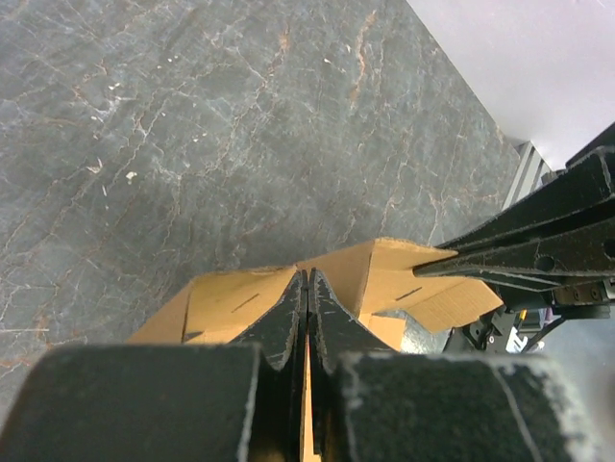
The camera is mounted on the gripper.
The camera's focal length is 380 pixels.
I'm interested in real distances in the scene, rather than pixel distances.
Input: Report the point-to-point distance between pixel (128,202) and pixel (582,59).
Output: 63 centimeters
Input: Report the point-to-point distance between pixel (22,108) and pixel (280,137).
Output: 21 centimeters
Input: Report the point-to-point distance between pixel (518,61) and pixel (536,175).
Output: 20 centimeters
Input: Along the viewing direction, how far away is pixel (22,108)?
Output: 26 centimeters
